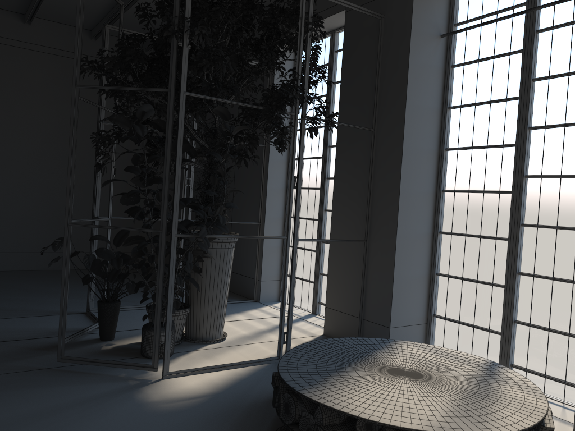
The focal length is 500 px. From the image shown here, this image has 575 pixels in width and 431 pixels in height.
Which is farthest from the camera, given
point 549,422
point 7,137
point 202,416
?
point 7,137

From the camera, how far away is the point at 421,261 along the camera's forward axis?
500 cm

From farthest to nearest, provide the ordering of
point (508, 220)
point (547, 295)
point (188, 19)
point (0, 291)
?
point (0, 291) > point (508, 220) > point (547, 295) > point (188, 19)

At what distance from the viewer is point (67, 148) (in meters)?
8.85

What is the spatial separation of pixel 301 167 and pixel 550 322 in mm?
2470

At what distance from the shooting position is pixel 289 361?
3408mm

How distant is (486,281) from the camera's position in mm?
4597

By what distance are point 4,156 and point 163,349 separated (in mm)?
6116

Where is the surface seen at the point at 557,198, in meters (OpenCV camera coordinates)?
(2.22, -0.14, 4.10)

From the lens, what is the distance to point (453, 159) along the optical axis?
4.95 m

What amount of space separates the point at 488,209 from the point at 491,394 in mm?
2075

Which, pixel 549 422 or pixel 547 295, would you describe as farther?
pixel 547 295

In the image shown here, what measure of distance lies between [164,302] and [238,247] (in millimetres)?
3230

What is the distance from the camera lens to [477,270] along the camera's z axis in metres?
4.68

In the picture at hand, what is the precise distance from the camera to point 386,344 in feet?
13.0

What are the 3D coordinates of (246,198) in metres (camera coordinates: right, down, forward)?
(-0.63, -0.25, 7.59)

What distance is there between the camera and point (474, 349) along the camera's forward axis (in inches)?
184

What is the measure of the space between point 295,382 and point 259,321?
3060mm

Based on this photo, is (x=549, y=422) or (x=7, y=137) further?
(x=7, y=137)

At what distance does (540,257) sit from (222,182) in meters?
2.74

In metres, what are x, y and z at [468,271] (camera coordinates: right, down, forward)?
(1.73, 0.54, 4.77)

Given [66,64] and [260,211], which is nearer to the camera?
[260,211]

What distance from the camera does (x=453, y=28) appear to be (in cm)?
499
